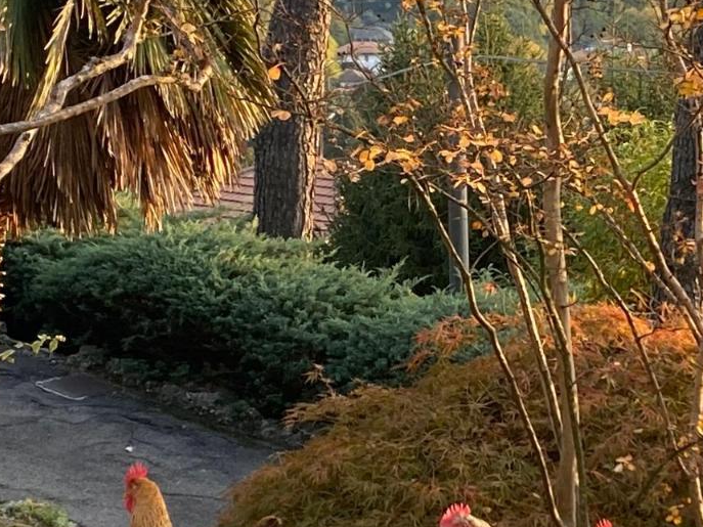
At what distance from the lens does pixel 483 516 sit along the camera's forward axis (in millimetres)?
6384

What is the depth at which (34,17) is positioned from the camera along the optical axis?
8.67 metres

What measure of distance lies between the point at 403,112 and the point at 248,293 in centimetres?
839

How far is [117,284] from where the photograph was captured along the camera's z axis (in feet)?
52.1

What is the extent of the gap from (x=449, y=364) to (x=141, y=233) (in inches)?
378

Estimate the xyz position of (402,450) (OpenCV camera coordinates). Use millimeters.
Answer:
(251, 919, 6673)

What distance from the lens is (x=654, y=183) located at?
15162 mm

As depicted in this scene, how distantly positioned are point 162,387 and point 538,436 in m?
9.40

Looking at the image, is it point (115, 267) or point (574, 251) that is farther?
point (115, 267)

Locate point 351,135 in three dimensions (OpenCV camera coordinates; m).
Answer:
(0.00, -0.51, 5.54)

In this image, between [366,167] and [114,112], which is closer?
[366,167]

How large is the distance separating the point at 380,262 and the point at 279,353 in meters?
3.52

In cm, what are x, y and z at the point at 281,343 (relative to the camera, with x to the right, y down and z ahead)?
(-71, 81, 1395)

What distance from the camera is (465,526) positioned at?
503cm

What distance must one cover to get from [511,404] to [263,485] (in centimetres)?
136

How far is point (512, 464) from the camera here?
21.5 feet

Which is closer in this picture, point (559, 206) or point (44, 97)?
point (559, 206)

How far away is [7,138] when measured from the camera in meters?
9.06

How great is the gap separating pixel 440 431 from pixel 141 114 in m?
3.45

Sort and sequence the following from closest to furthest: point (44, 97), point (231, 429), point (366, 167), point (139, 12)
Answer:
1. point (366, 167)
2. point (139, 12)
3. point (44, 97)
4. point (231, 429)

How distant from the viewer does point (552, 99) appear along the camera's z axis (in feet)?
17.8

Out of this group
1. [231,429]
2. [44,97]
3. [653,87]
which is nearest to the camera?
[44,97]

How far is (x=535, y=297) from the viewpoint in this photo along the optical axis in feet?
39.0
